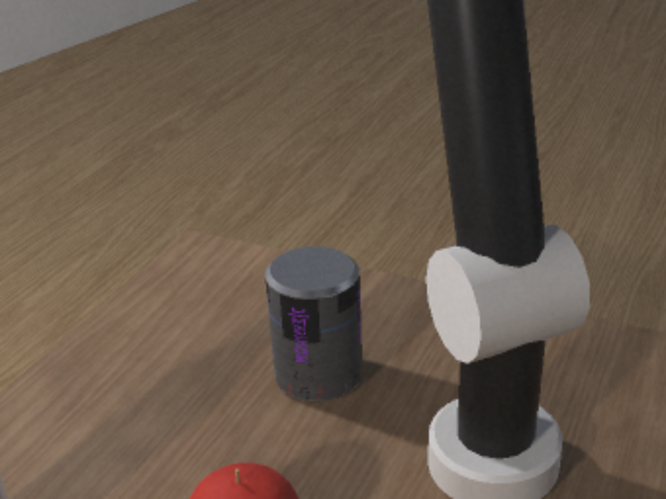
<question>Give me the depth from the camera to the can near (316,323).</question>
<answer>74.4 centimeters</answer>
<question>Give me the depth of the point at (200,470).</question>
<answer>72.7 centimeters</answer>
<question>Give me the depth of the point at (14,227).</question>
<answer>254.7 centimeters</answer>
